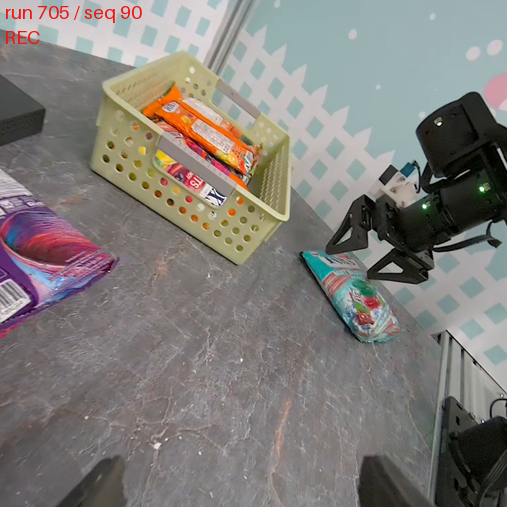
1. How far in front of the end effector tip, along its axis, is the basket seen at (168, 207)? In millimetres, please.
Close to 297 millimetres.
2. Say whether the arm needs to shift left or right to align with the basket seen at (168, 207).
Easy: left.
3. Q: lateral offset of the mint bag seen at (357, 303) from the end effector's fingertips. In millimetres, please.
Roughly 163 millimetres right.
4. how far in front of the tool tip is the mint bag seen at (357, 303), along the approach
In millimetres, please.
It's 336 millimetres.
